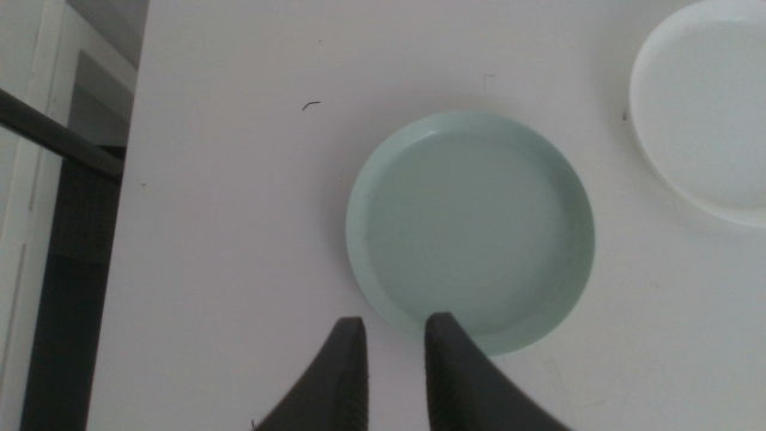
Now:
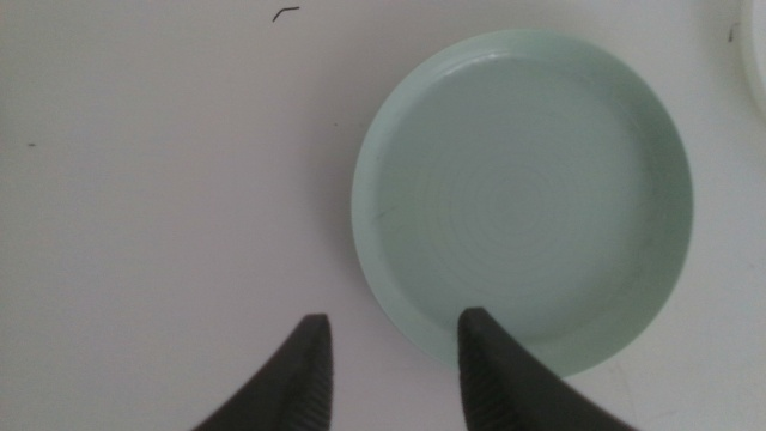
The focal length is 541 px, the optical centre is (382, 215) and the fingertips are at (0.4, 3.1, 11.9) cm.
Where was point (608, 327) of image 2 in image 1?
[537, 322]
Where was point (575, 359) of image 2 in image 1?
[510, 344]
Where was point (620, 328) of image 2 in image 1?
[545, 322]
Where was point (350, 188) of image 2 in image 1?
[348, 219]
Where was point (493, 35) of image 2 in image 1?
[445, 114]
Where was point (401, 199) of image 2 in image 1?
[384, 226]
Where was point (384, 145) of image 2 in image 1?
[371, 187]
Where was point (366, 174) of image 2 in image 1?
[358, 206]
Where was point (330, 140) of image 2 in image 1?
[336, 186]
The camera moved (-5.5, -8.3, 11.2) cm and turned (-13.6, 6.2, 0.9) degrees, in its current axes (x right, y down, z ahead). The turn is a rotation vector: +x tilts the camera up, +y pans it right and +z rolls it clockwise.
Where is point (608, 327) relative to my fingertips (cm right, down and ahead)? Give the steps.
Same point in image 1: (537, 322)
Lens distortion: small
Corrected for the turn = (537, 322) rotated by (13.6, -6.2, -0.9) degrees = (474, 189)
Disparity in y = 189 − 327 = -138 px
Pixels from centre = 189 − 215 = -26 px
Depth = (focal length × move down − pixels from centre × move ahead) ÷ disparity = (541 × (-8.3) − (-26) × 11.2) ÷ (-138) = (-4490.3 − (-291.2)) ÷ (-138) = -4199.1 ÷ (-138) = 30.4 cm
Right of the camera = (x − centre x) × depth ÷ focal length = (608 − 382) × 30.4 ÷ 541 = 12.7 cm
Down from the camera = (y − centre y) × depth ÷ focal length = (327 − 215) × 30.4 ÷ 541 = 6.3 cm
From the fingertips = (right, down, depth) − fingertips = (12.7, 6.3, 30.4) − (0.4, 3.1, 11.9) = (12.3, 3.2, 18.5) cm
If I closed now, would that point be between the fingertips? no
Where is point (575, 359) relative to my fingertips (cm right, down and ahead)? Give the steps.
Same point in image 1: (510, 344)
Lens distortion: small
Corrected for the turn = (510, 344) rotated by (13.6, -6.2, -0.9) degrees = (448, 210)
Disparity in y = 210 − 359 = -149 px
Pixels from centre = 210 − 215 = -5 px
Depth = (focal length × move down − pixels from centre × move ahead) ÷ disparity = (541 × (-8.3) − (-5) × 11.2) ÷ (-149) = (-4490.3 − (-56)) ÷ (-149) = -4434.3 ÷ (-149) = 29.8 cm
Right of the camera = (x − centre x) × depth ÷ focal length = (575 − 382) × 29.8 ÷ 541 = 10.6 cm
Down from the camera = (y − centre y) × depth ÷ focal length = (359 − 215) × 29.8 ÷ 541 = 7.9 cm
From the fingertips = (right, down, depth) − fingertips = (10.6, 7.9, 29.8) − (0.4, 3.1, 11.9) = (10.2, 4.8, 17.9) cm
If I closed now, would that point be between the fingertips? no
